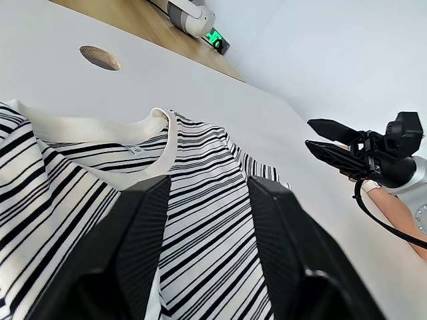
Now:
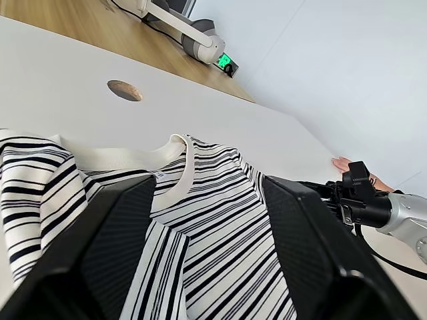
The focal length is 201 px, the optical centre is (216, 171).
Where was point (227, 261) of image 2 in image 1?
[208, 240]
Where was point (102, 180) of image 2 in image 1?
[68, 153]
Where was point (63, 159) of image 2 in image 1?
[17, 125]
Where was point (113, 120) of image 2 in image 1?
[84, 89]
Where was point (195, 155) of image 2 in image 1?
[179, 131]
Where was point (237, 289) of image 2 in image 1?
[217, 269]
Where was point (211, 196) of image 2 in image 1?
[194, 175]
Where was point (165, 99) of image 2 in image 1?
[146, 71]
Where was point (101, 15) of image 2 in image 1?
out of view
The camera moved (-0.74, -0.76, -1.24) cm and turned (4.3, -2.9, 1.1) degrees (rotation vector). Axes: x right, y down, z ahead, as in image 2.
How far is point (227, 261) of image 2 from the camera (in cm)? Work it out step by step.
Match in image 1: (208, 240)
Lens distortion: small
Without the rotation = (208, 240) rotated by (-4.3, 2.9, -1.1) degrees = (220, 257)
Shift in x = 220 − 227 = -7 px, too small to triangulate
Depth by eye ≈ 19.2 cm
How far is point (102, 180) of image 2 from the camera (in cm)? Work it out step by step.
Match in image 1: (68, 153)
Lens distortion: small
Without the rotation = (68, 153) rotated by (-4.3, 2.9, -1.1) degrees = (83, 171)
Shift in x = 83 − 102 = -19 px
Pixels from centre = 83 − 216 = -133 px
Depth = (focal length × move right − pixels from centre × move ahead) / shift = (201 × (-0.74) − (-133) × (-1.24)) / (-19) = (-148.74 − 164.92) / (-19) = -313.66 / (-19) = 16.5 cm
